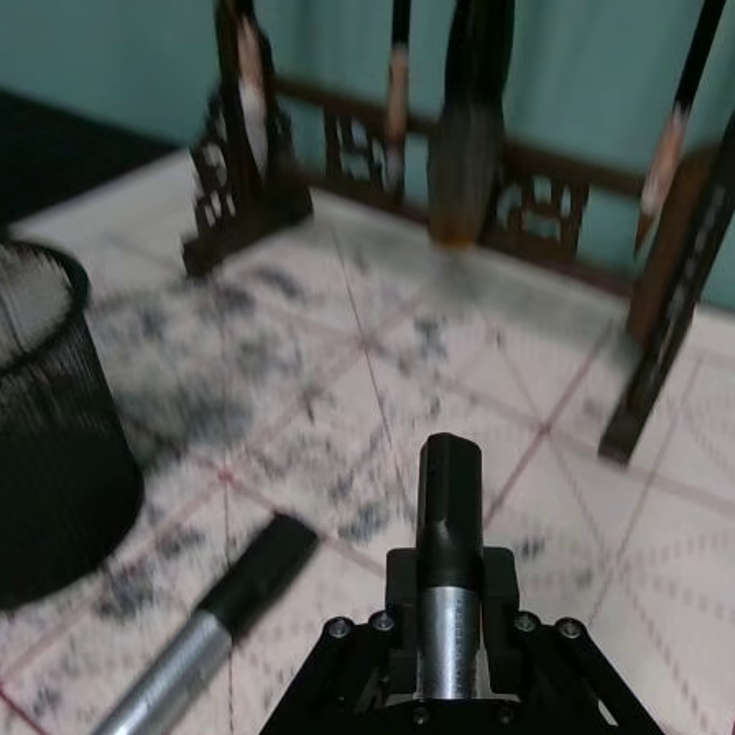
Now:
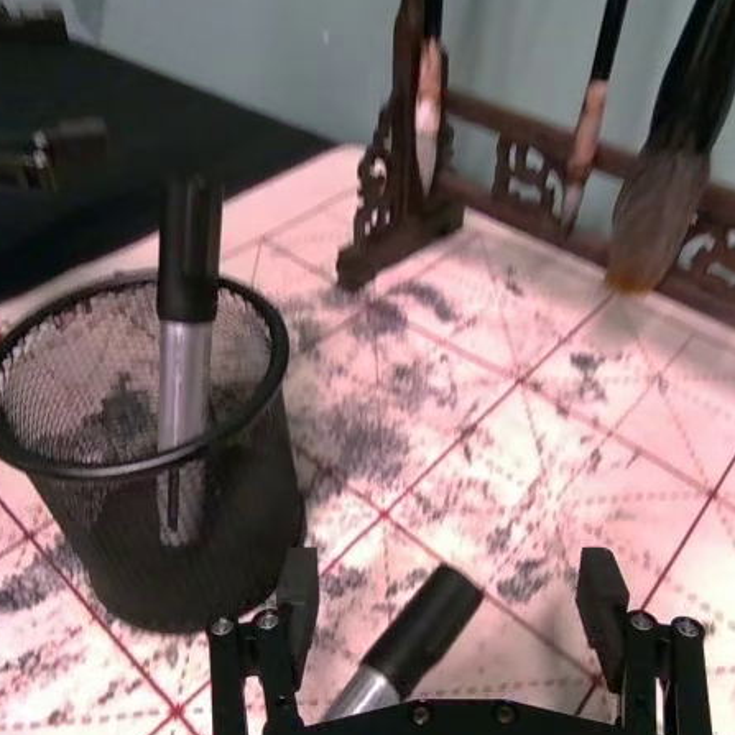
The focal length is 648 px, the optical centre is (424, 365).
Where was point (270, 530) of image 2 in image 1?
[92, 491]
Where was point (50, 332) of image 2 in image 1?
out of view
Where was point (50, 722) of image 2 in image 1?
out of view
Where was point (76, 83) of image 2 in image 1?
out of view
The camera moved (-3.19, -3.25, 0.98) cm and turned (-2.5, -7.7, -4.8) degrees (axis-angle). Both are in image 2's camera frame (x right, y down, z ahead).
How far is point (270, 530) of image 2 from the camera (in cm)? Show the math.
In image 1: (92, 491)
Lens distortion: small
With the camera's turn undone = (92, 491) rotated by (2.5, 7.7, 4.8) degrees = (190, 433)
Parallax in y = 433 - 530 = -97 px
Pixels from centre = 433 - 365 = 68 px
Depth = (focal length * move down - pixels from centre * move ahead) / parallax = (648 * (-3.25) - 68 * 0.98) / (-97) = (-2106 - 66.64) / (-97) = -2172.64 / (-97) = 22.4 cm
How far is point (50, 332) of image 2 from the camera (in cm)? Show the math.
In image 1: out of view, so can't triangulate
Estimated depth ~ 21.1 cm
